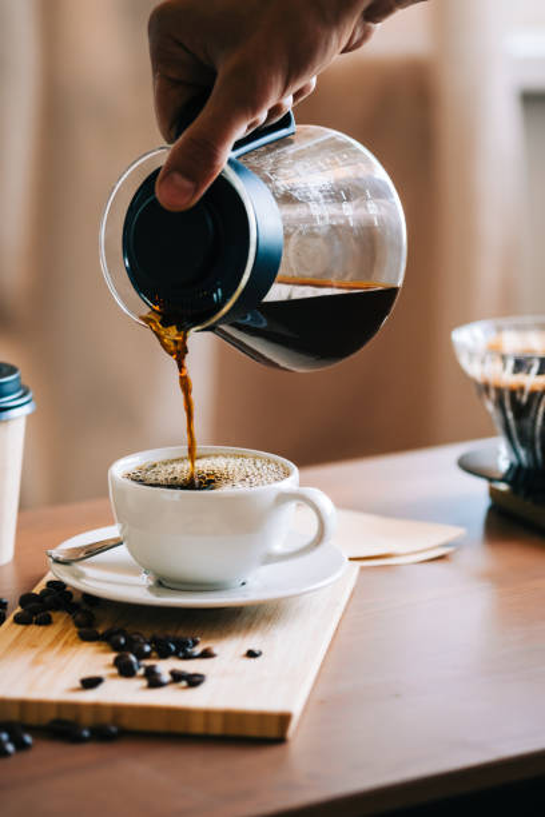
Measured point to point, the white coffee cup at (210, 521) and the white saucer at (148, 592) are 4.8cm apart.
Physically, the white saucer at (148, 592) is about 14.5cm in length.
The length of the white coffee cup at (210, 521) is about 10.7cm.
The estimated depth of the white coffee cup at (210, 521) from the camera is 75.4cm.
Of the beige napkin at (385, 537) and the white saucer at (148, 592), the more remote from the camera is the beige napkin.
